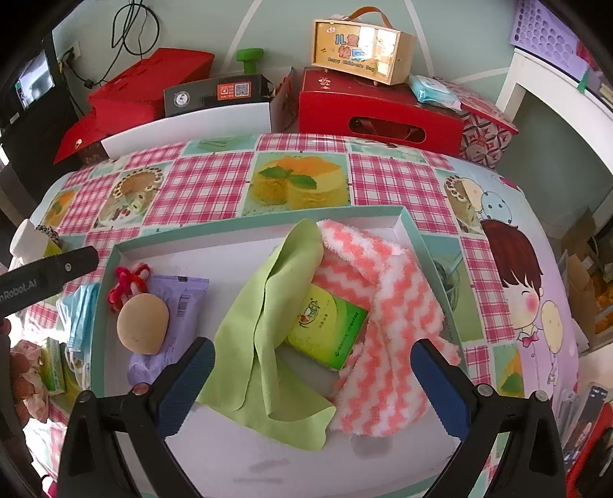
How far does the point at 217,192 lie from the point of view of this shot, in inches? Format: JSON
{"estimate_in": 9.7}
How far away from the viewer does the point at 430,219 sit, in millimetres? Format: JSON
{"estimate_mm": 238}
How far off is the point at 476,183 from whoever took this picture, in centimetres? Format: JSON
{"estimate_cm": 27.5}
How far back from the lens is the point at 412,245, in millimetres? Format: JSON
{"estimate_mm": 198}
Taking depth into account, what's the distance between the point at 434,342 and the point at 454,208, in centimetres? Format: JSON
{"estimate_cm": 20.7}
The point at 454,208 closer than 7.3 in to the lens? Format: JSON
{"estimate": false}
